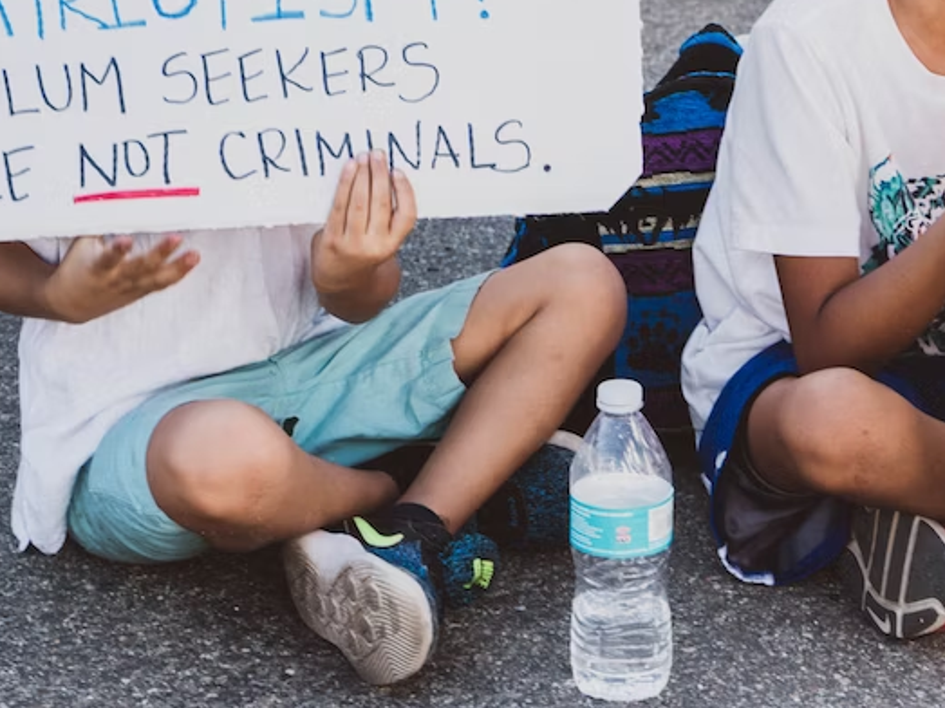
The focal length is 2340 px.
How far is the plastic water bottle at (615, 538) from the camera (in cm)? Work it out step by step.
Edge pixels: (623, 378), (621, 700)
Actual span ≈ 30.1 cm
Span in the image = √((623 − 621)² + (700 − 378)²) = 322 px
Distance = focal length × actual span / span in the image = 2340 × 30.1 / 322 = 218.7 cm
